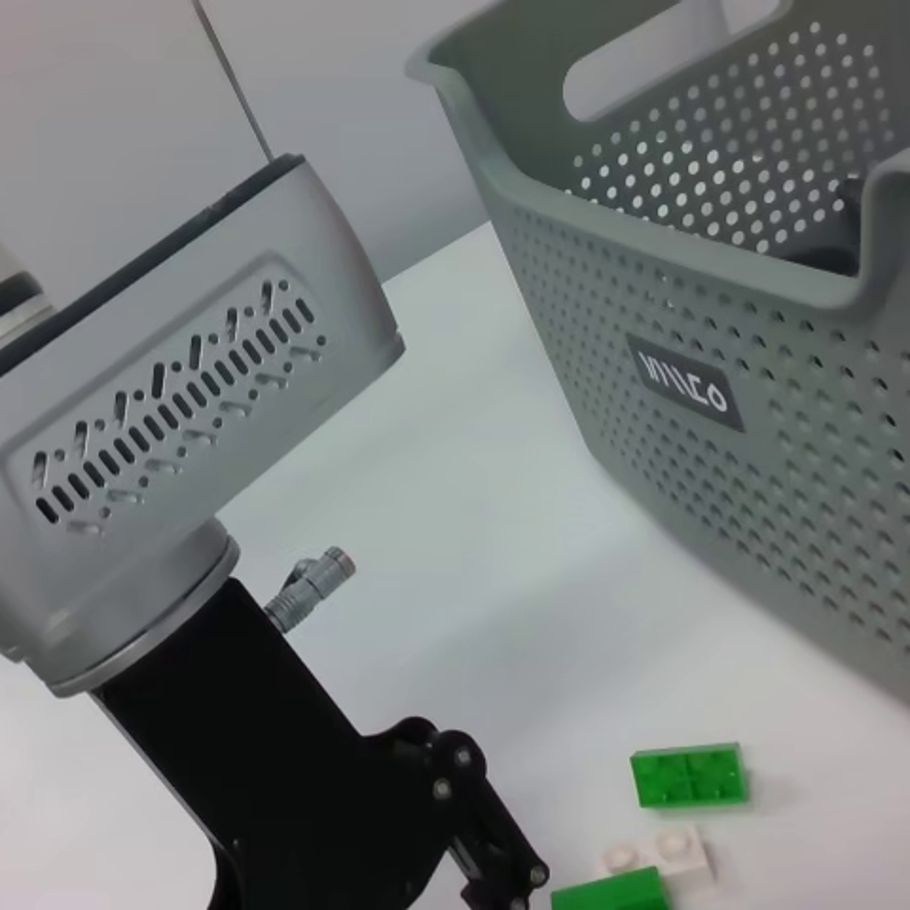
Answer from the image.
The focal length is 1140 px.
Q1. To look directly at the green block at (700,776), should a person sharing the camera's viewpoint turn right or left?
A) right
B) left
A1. A)

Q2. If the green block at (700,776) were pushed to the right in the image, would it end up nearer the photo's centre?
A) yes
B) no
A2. B)

